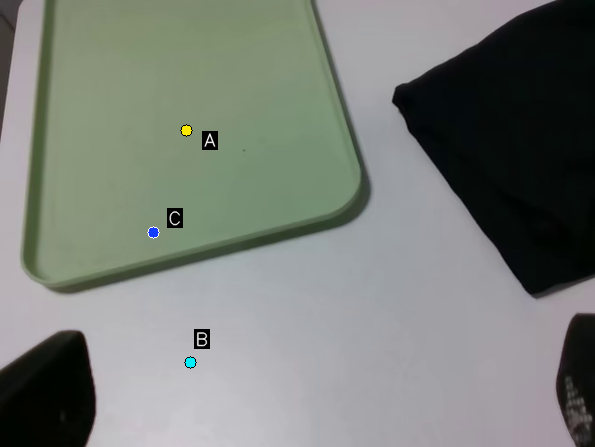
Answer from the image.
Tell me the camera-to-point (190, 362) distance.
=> 37.8 centimeters, roughly.
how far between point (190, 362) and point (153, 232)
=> About 10.8 centimeters, straight-line.
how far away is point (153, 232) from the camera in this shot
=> Depth: 43.1 centimeters.
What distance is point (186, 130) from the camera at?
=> I'd estimate 47.7 centimeters.
